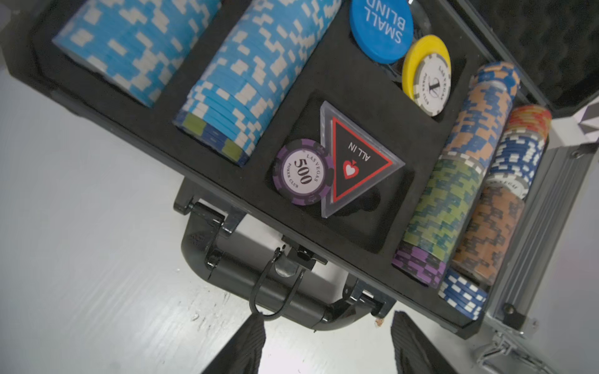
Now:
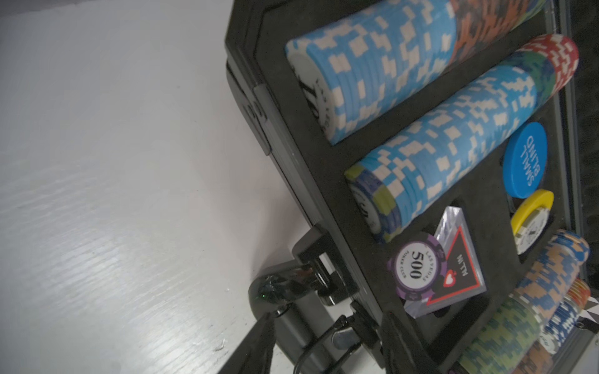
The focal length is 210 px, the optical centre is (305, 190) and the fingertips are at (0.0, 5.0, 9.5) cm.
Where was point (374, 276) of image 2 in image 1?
[255, 196]
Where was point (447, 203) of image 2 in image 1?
[304, 102]
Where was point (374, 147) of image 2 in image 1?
[190, 90]
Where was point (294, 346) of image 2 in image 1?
[243, 287]
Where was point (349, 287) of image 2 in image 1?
[234, 214]
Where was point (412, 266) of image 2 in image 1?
[300, 173]
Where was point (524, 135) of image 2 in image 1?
out of view
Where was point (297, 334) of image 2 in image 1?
[243, 278]
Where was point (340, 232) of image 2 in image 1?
[195, 171]
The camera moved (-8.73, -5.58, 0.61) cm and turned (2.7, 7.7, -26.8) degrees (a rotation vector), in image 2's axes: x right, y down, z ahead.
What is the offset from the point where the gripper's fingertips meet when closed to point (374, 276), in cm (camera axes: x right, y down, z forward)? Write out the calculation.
In image 1: (255, 196)
Lens distortion: small
Without the rotation = (255, 196) rotated by (-2.7, -7.7, 26.8) degrees = (226, 175)
Parallax in x = 226 − 374 = -148 px
Pixels from centre = 226 − 305 = -79 px
Depth = (focal length × move right − pixels from centre × move ahead) / parallax = (210 × (-8.73) − (-79) × 0.61) / (-148) = (-1833.3 − (-48.19)) / (-148) = -1785.11 / (-148) = 12.1 cm
Right of the camera ≈ 3.9 cm
Down from the camera ≈ 4.6 cm
From the fingertips = (right, down, depth) − fingertips = (3.9, 4.6, 12.1) − (0.0, 5.0, 9.5) = (3.9, -0.4, 2.6) cm
Between the fingers? no
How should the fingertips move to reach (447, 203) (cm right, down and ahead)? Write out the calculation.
In image 1: (304, 102)
Lens distortion: small
Without the rotation = (304, 102) rotated by (-2.7, -7.7, 26.8) degrees = (314, 116)
Parallax in x = 314 − 447 = -133 px
Pixels from centre = 314 − 305 = 9 px
Depth = (focal length × move right − pixels from centre × move ahead) / parallax = (210 × (-8.73) − 9 × 0.61) / (-133) = (-1833.3 − 5.49) / (-133) = -1838.79 / (-133) = 13.8 cm
Right of the camera = (x − centre x) × depth / focal length = (447 − 305) × 13.8 / 210 = 9.3 cm
Down from the camera = (y − centre y) × depth / focal length = (203 − 190) × 13.8 / 210 = 0.9 cm
From the fingertips = (right, down, depth) − fingertips = (9.3, 0.9, 13.8) − (0.0, 5.0, 9.5) = (9.3, -4.1, 4.3) cm
Between the fingers? no
